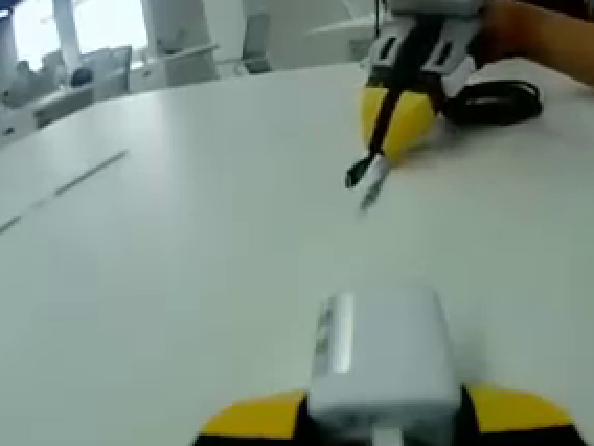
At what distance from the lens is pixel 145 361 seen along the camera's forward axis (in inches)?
6.77

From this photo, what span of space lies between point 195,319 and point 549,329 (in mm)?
146

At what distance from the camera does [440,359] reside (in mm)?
99

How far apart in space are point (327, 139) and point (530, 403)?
32.1cm

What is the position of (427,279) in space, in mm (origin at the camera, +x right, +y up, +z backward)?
(55, -24, -180)

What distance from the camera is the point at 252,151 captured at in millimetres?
399

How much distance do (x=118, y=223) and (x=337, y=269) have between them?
188 mm

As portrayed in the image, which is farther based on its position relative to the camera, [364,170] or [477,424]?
[364,170]

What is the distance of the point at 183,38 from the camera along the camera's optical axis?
4008 millimetres

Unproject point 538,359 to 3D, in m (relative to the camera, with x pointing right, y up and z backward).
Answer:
(0.078, -0.047, -0.126)

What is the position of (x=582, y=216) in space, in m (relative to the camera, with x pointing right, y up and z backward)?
(0.143, 0.001, -0.190)

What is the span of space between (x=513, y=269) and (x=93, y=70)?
2.861m

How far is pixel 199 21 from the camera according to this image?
391.0 centimetres

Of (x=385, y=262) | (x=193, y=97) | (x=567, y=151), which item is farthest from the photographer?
(x=193, y=97)

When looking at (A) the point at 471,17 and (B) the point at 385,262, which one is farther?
(A) the point at 471,17

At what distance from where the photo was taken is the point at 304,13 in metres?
4.671

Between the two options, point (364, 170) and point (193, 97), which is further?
point (193, 97)

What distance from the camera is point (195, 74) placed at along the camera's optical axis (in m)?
3.629

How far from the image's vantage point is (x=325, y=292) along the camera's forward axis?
0.190m

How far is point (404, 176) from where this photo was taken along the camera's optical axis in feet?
0.921

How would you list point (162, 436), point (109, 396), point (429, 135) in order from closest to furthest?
point (162, 436) → point (109, 396) → point (429, 135)

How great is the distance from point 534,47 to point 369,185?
0.225 meters

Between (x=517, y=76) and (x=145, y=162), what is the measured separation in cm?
46.1
